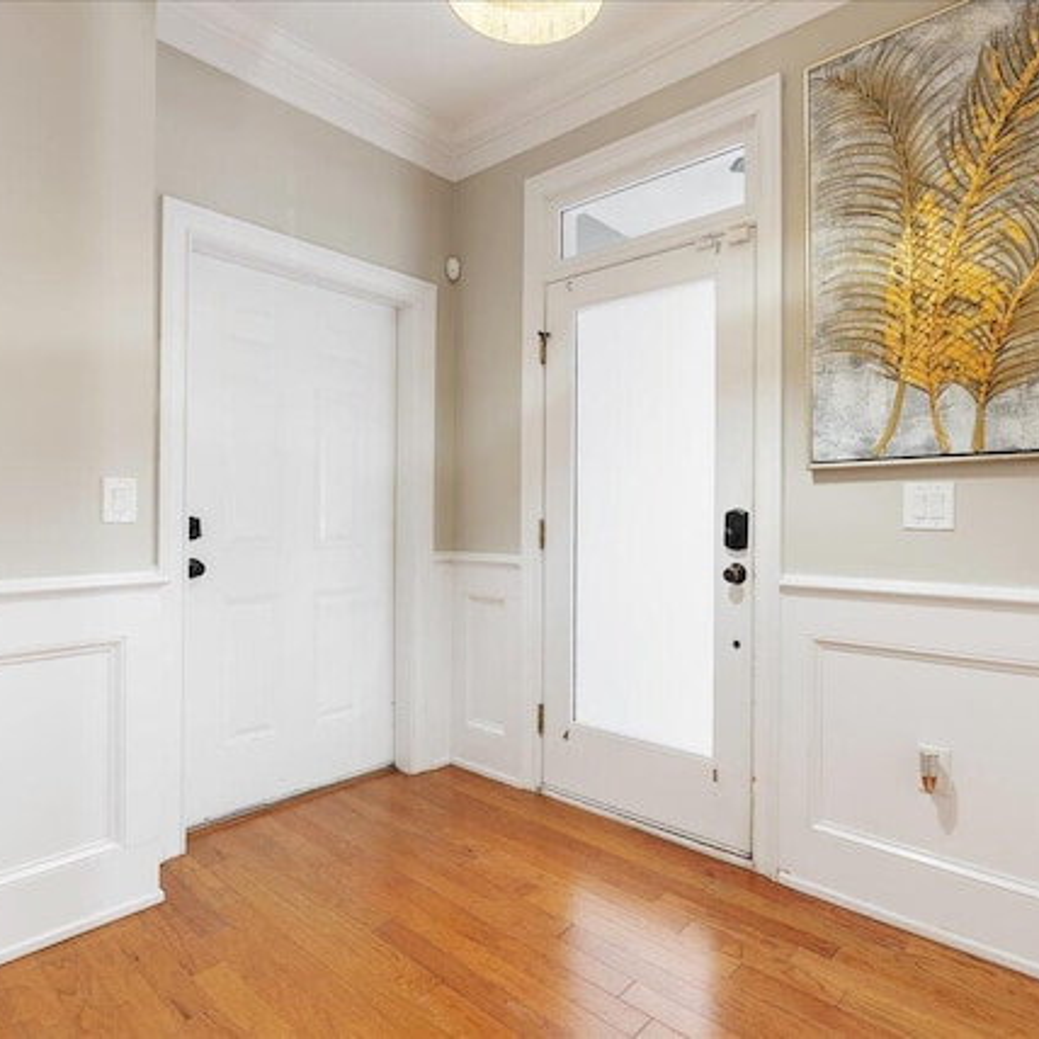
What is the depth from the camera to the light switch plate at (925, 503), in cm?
190.9
